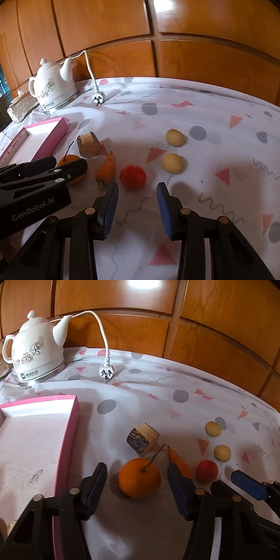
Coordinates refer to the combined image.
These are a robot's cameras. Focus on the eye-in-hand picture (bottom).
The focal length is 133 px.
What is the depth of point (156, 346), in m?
0.314
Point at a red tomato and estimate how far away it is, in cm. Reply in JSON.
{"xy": [207, 470], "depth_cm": 13.4}
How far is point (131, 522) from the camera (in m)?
0.104
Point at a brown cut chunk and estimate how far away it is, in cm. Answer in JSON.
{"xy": [142, 439], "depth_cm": 13.8}
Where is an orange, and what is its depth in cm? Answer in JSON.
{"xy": [139, 480], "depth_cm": 10.7}
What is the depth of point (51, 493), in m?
0.107
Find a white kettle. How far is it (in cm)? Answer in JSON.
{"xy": [37, 351], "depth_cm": 19.2}
